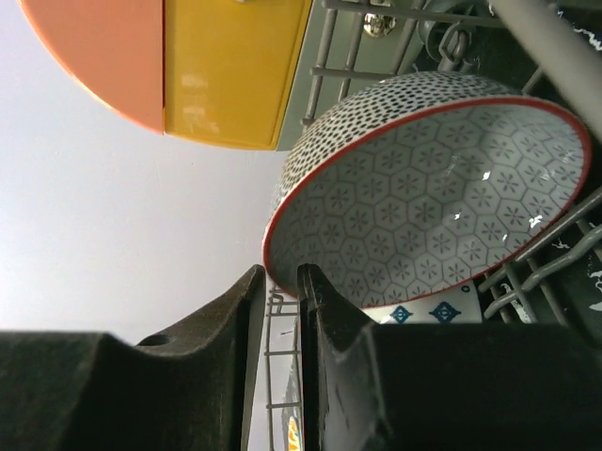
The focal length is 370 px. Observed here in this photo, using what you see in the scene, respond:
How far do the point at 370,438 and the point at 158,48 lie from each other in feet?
0.770

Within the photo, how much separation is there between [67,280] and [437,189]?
2.195 feet

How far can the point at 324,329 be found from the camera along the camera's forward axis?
0.078 m

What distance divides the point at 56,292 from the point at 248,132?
0.588 m

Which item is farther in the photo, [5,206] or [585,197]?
[5,206]

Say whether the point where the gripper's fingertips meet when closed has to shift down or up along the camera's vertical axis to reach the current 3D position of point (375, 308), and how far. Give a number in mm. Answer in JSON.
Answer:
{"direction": "down", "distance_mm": 24}

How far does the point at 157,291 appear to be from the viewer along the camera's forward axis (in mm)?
675

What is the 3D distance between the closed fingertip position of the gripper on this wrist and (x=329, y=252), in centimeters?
2.9

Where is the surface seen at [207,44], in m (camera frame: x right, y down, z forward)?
(-0.055, -0.108, 0.216)

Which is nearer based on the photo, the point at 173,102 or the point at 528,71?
the point at 528,71

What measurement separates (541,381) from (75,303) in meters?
0.790

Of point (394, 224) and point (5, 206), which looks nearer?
point (394, 224)

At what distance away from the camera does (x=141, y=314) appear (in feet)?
2.356

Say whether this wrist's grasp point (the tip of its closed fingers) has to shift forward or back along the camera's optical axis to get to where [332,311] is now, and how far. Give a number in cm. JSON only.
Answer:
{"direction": "back", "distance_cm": 5.7}

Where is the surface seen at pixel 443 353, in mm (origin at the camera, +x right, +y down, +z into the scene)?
(13, 11, 33)

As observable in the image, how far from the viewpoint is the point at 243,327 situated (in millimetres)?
86

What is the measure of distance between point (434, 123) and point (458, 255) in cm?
6.4

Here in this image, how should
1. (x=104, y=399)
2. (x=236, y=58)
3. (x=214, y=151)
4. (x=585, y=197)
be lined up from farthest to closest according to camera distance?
(x=214, y=151) → (x=236, y=58) → (x=585, y=197) → (x=104, y=399)

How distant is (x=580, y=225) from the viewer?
13.8 cm

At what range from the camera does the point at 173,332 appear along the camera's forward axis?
7.6 cm

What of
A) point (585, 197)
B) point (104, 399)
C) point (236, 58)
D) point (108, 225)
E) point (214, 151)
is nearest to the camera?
point (104, 399)

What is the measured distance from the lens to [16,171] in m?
0.481

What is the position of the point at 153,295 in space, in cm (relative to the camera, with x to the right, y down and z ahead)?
(-27.4, 12.3, 68.2)

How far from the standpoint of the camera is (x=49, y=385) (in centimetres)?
3.0

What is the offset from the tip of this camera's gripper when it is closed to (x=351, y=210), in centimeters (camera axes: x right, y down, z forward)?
(3.0, -2.5, 1.6)

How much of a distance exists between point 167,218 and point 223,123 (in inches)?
13.53

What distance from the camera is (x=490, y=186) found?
0.157m
